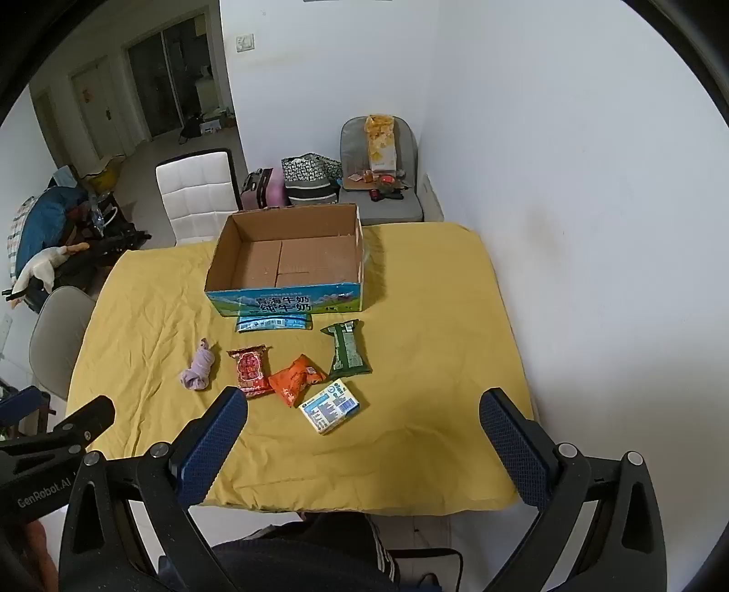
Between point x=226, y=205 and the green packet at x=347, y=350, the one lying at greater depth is point x=226, y=205.
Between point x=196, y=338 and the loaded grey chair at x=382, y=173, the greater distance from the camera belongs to the loaded grey chair at x=382, y=173.
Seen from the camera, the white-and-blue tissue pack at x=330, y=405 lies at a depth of nineteen inches.
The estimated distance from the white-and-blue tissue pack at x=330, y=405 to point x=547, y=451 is eighteen inches.
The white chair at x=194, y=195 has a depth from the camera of thirty-nine inches.
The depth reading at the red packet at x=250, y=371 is twenty-one inches.
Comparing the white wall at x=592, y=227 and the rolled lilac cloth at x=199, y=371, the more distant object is the rolled lilac cloth.
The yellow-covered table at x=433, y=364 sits twenty-two inches from the camera.
